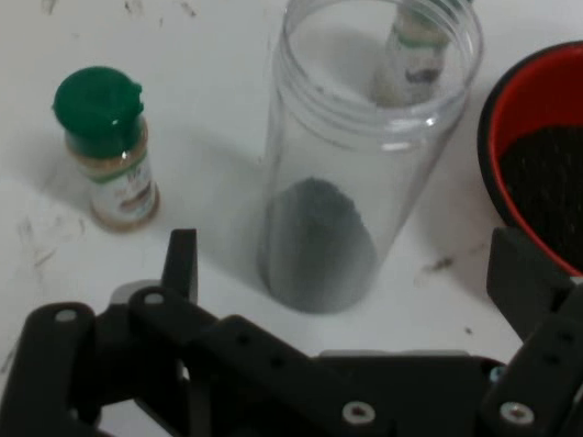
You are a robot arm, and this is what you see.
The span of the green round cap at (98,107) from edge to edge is 0.036 meters.
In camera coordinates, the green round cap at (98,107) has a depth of 0.282 meters.
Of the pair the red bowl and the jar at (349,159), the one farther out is the red bowl.
